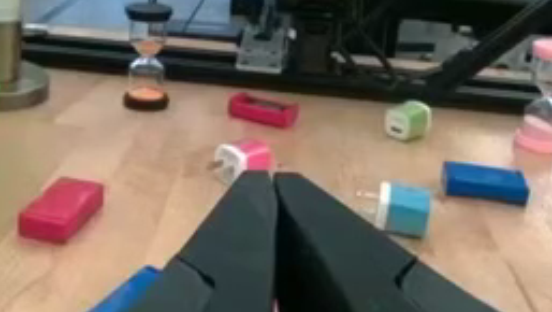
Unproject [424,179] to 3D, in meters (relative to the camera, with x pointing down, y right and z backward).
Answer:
(0.018, 0.119, -0.591)

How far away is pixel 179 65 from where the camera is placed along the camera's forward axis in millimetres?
756

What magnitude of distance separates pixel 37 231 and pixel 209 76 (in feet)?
1.158

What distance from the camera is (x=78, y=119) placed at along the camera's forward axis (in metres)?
0.627

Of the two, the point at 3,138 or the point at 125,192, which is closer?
the point at 125,192

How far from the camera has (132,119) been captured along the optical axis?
2.100 feet

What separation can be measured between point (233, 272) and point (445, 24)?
1.115 m

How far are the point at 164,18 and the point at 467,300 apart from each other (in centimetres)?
60.9

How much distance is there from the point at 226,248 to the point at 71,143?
0.530 m

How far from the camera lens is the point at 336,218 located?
0.090m

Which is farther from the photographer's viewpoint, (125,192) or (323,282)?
(125,192)

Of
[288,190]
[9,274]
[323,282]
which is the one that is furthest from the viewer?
[9,274]

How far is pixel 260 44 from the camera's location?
0.824 m

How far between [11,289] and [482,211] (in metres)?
0.343

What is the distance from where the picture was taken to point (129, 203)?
0.501 m

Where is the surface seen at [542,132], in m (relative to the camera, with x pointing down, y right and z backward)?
(-0.024, 0.242, -0.669)

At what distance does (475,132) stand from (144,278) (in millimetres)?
417

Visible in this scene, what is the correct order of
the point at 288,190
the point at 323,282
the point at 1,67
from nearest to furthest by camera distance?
the point at 323,282 < the point at 288,190 < the point at 1,67

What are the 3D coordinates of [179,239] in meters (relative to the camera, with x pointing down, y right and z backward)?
(0.054, -0.065, -0.464)

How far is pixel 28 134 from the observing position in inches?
23.04

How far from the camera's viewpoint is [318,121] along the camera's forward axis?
0.689 metres

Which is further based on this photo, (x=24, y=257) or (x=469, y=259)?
(x=469, y=259)

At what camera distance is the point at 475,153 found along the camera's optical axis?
656 mm
